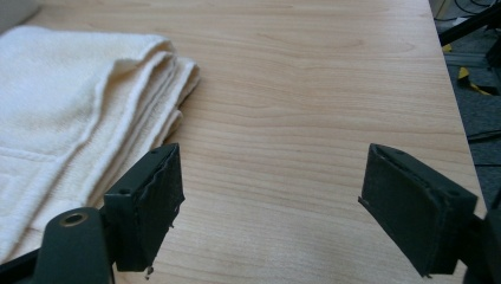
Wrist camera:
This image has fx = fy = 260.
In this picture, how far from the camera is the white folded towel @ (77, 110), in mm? 144 mm
